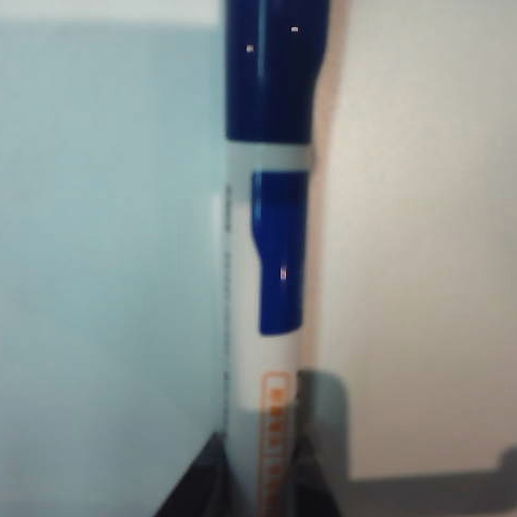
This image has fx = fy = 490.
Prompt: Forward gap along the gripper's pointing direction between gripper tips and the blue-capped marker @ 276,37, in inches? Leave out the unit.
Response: 0.6

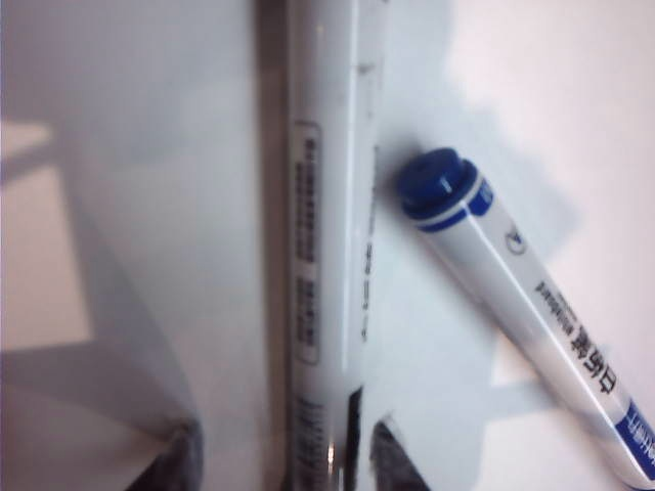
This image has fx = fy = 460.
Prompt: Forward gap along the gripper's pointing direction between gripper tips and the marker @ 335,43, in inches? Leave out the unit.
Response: 0.4

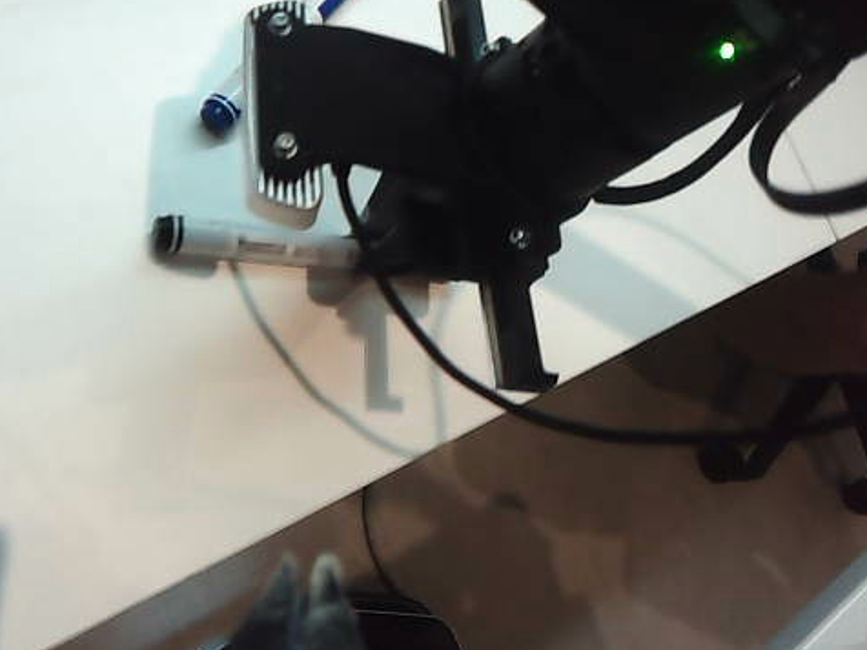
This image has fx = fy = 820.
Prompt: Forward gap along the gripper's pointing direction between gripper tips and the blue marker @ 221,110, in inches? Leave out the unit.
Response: 10.9

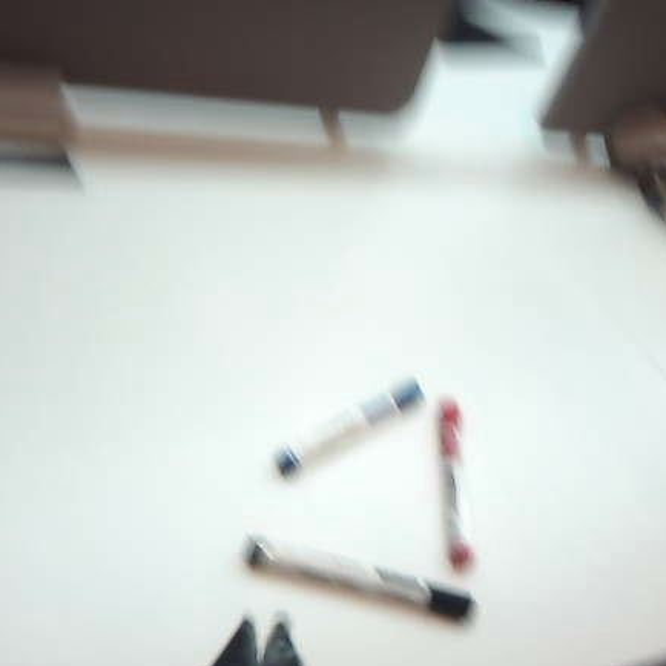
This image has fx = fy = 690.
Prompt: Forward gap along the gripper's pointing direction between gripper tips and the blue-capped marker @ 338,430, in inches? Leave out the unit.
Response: 14.3

